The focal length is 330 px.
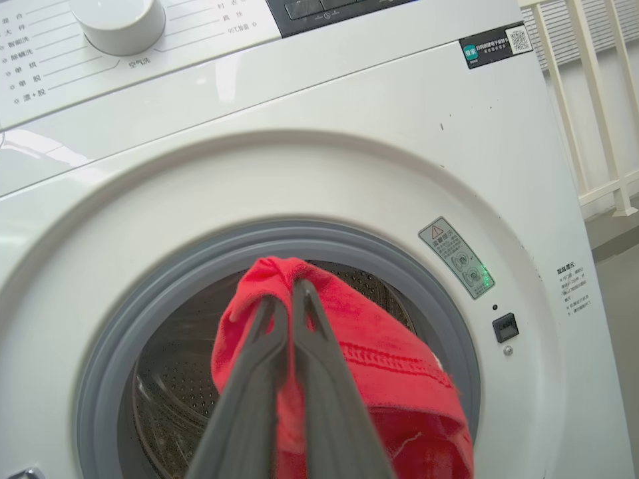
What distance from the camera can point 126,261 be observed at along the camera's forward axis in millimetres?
178

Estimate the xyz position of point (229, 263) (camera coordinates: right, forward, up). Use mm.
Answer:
(-56, 197, -15)

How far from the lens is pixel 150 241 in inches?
7.14

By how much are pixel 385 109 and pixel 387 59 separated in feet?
0.110

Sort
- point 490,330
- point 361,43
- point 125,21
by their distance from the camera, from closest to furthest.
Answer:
point 125,21, point 361,43, point 490,330

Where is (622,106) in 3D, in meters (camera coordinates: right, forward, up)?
(0.993, 1.065, 0.435)

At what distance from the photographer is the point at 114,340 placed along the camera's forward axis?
18.1cm

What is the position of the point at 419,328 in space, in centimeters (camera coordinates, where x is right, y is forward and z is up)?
(7.9, 26.5, -7.2)

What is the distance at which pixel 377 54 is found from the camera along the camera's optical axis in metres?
0.209

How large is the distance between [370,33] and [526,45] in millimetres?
129

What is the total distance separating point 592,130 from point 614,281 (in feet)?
1.652

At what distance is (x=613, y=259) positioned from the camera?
103.4 cm

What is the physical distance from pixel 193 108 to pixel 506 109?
218 mm

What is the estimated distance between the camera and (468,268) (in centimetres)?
25.7

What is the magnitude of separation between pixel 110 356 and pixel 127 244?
6.8 centimetres

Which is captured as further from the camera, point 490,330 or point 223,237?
point 490,330

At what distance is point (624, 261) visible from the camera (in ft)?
3.349

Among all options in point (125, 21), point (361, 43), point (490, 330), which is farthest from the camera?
point (490, 330)

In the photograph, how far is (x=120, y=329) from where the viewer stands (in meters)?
0.181

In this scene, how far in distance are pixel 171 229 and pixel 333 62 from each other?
14.3cm

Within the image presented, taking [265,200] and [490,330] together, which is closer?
[265,200]

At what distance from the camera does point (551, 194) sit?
0.843 feet
